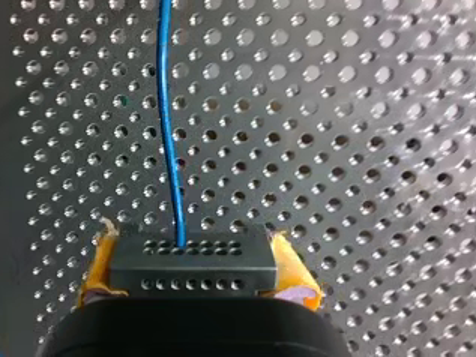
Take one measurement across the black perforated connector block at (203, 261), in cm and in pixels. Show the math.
True span ≈ 4.2 cm
Opposite edges: (111, 261), (274, 261)
Apparent span = 274 - 111 = 163 px
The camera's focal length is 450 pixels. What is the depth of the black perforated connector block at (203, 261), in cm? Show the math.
Depth = focal length * true span / apparent span = 450 * 4.2 / 163 = 11.6 cm
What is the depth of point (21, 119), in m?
0.315
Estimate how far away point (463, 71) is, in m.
0.253
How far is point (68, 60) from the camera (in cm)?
29.7
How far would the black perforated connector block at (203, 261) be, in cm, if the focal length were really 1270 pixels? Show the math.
Depth = focal length * true span / apparent span = 1270 * 4.2 / 163 = 32.7 cm
